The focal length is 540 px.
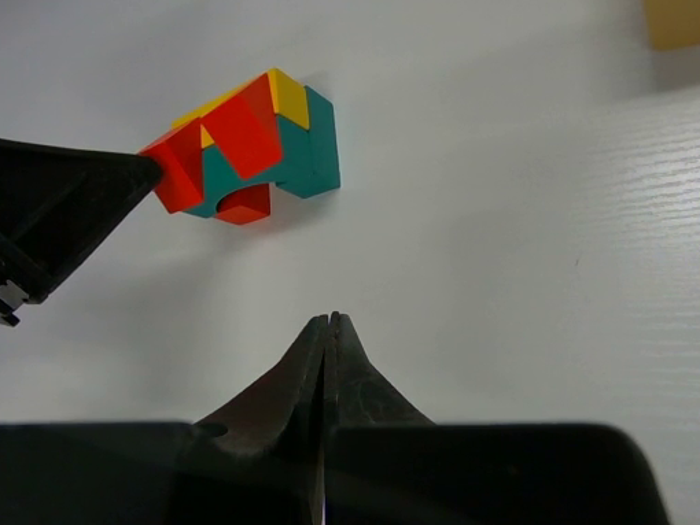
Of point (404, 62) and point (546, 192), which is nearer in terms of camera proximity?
point (546, 192)

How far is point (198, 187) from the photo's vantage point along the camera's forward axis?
268 mm

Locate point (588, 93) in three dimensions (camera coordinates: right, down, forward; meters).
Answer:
(0.100, -0.071, 0.226)

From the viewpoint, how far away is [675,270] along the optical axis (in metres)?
0.198

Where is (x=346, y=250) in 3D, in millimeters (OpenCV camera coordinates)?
(-2, -6, 279)

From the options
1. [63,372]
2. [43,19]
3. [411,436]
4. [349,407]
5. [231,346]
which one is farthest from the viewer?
[43,19]

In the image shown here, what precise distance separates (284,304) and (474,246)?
0.109 m

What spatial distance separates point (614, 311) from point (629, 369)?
0.87 inches

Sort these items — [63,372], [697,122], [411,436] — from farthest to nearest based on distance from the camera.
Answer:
[63,372]
[697,122]
[411,436]

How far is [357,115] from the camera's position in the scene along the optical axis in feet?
0.950

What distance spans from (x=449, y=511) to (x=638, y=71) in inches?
9.28

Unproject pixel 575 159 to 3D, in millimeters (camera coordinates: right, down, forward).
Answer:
(94, -43, 224)

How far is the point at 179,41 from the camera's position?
38.7 cm

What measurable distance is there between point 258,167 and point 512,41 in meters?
0.131

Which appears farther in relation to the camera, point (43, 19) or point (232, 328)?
point (43, 19)

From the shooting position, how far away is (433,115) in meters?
0.264

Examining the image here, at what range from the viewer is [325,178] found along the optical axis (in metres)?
0.279

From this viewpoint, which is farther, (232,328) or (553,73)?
(232,328)

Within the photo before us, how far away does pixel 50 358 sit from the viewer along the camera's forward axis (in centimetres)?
40.6

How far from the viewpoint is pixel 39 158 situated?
0.712 ft

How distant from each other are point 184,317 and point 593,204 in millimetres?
239

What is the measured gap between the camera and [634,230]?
20.8 cm

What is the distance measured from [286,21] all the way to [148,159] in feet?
0.460
